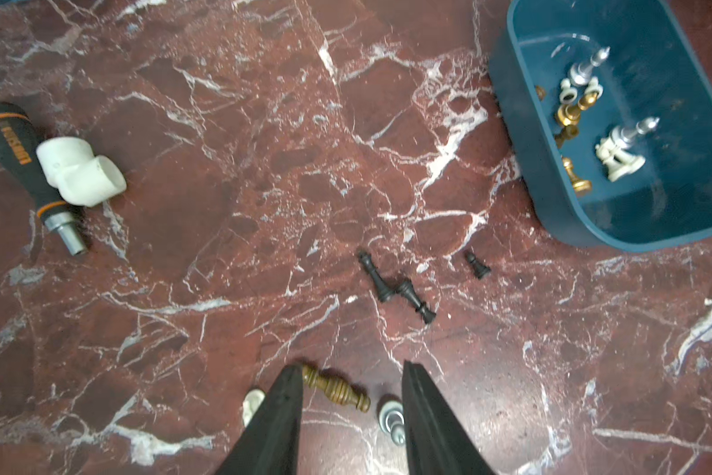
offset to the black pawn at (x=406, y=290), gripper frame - 5.0 cm to the right, 9.7 cm down, 14.6 cm forward
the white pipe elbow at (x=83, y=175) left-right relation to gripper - left
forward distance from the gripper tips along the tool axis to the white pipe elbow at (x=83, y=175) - 18.1 cm
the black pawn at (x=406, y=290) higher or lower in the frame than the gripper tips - higher
